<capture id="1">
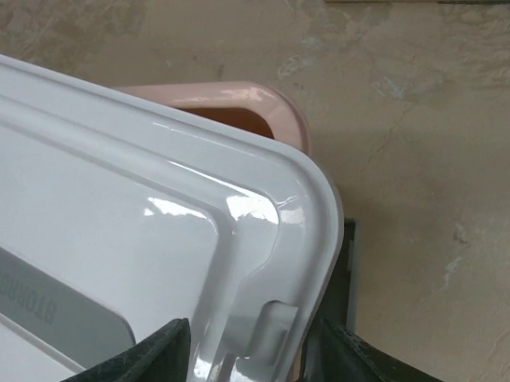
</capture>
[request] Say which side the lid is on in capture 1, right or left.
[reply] left
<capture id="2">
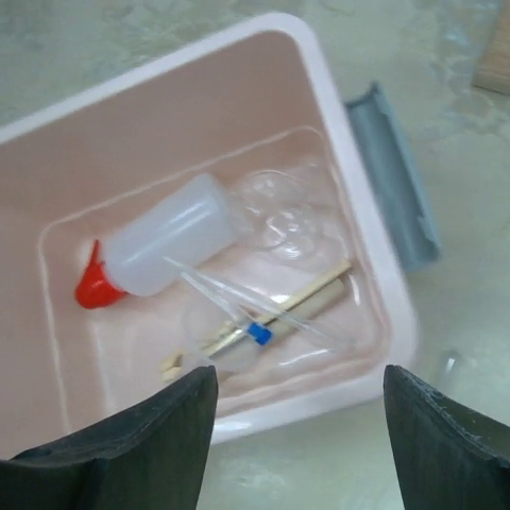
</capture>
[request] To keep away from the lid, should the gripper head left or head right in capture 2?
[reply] left
